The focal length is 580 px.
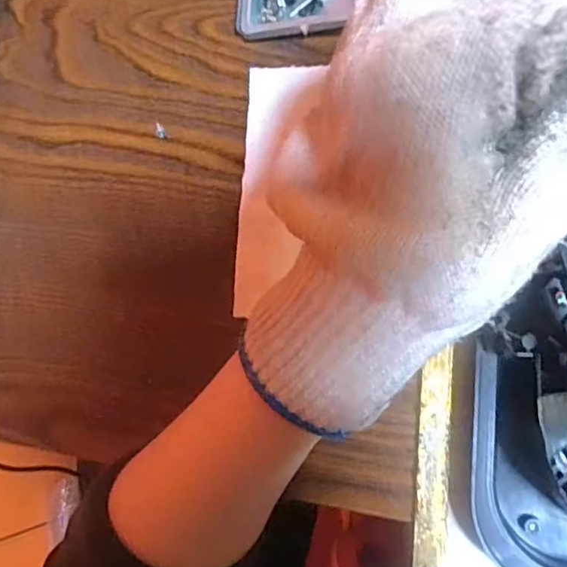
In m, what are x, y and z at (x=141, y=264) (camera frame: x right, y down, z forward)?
(-0.077, -0.009, 0.321)

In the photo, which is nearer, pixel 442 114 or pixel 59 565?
pixel 442 114

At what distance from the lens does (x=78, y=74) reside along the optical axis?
345mm

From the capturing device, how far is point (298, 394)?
0.171m

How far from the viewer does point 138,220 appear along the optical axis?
324 mm

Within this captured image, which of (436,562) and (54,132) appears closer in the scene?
(436,562)

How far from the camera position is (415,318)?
14.9 centimetres

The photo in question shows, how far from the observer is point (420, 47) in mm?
126

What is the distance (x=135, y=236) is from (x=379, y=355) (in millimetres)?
200

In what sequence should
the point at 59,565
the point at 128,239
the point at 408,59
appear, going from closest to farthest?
the point at 408,59, the point at 59,565, the point at 128,239

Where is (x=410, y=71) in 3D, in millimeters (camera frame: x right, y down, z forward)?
(27, -44, 127)

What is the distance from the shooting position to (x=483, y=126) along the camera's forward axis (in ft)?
0.428

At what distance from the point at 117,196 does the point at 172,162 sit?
36 mm

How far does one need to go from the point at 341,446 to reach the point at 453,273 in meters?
0.168

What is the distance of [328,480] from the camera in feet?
0.915

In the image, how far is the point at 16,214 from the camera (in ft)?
1.108

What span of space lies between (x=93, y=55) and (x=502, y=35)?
0.283 m

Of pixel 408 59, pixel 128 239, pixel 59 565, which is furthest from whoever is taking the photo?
pixel 128 239

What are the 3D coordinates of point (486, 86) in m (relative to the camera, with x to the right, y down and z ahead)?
(0.042, -0.040, 0.124)

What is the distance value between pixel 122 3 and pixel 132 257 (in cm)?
14.7

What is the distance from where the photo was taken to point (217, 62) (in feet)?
1.075

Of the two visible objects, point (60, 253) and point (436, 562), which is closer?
point (436, 562)

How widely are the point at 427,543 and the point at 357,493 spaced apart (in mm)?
39
